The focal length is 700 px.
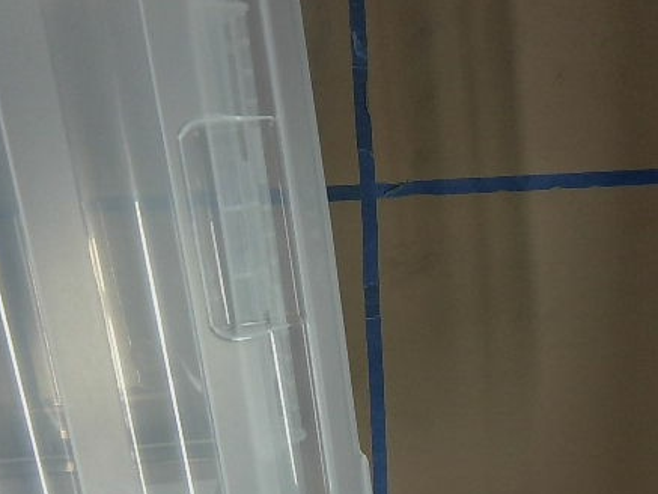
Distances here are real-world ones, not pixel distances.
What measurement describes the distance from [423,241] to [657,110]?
169 mm

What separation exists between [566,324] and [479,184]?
112 mm

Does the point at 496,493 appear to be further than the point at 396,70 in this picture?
Yes

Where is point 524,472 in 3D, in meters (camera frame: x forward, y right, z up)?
(0.477, 0.137, -0.158)

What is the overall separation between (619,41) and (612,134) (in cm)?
5.7

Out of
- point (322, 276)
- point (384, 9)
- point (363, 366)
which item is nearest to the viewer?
point (322, 276)

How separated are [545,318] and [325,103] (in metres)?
0.202

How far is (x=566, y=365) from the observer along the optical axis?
1.522 ft

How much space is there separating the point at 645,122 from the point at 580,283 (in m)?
0.110

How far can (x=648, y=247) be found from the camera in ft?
1.475

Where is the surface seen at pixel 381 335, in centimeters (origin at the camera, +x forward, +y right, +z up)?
(46.6, 3.5, -5.9)

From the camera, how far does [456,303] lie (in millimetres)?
461

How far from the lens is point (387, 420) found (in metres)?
0.476

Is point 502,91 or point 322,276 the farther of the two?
point 502,91

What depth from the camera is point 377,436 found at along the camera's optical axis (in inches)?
18.82

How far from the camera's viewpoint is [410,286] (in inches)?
18.12

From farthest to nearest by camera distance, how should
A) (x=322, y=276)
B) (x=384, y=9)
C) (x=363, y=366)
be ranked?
(x=363, y=366), (x=384, y=9), (x=322, y=276)

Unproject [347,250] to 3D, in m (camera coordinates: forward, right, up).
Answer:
(0.459, 0.012, -0.003)

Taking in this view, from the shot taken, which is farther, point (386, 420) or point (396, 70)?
point (386, 420)

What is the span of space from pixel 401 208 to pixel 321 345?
173 millimetres

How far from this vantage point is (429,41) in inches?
17.19

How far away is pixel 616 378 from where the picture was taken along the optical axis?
46.4 centimetres

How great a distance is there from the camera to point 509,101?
1.443 ft
